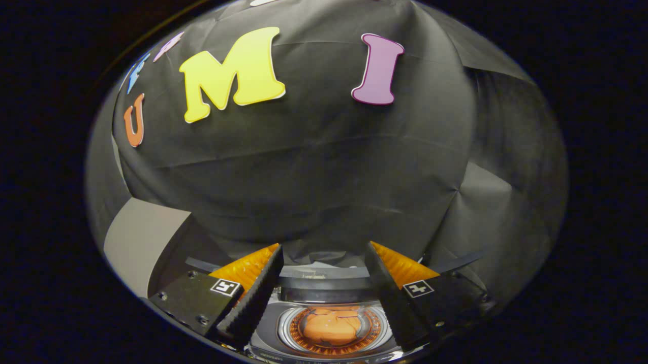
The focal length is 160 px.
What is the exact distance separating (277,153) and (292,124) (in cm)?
11.7

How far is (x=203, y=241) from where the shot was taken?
199 millimetres

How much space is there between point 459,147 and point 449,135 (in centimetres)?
6.3

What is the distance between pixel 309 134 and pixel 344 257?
891 mm

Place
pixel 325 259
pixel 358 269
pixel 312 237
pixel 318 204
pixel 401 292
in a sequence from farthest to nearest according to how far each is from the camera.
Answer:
pixel 325 259
pixel 312 237
pixel 318 204
pixel 358 269
pixel 401 292

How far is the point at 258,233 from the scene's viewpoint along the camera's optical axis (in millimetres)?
782

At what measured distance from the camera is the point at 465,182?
1.343 feet

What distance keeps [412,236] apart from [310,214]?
19.17 inches

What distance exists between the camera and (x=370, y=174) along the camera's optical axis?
59.2 cm

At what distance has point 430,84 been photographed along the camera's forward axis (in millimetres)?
336

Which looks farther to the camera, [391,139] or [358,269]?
[391,139]

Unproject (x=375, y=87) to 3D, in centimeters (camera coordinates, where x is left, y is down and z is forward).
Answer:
(-14.9, -31.9, 38.5)

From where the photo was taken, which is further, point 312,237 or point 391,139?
point 312,237

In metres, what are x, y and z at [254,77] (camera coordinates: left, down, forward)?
(0.185, -0.315, 0.314)

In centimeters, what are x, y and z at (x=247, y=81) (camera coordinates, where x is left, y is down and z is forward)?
(20.6, -30.8, 31.7)

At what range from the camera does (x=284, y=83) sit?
0.347 metres

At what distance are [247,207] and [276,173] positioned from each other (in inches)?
9.69

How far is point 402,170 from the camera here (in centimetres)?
54.9

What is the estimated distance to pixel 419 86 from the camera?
36.2 cm

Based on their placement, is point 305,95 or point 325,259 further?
point 325,259

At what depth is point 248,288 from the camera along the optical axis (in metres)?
0.069

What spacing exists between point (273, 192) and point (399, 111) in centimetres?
55.7

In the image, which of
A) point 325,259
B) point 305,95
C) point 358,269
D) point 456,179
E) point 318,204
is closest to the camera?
point 358,269
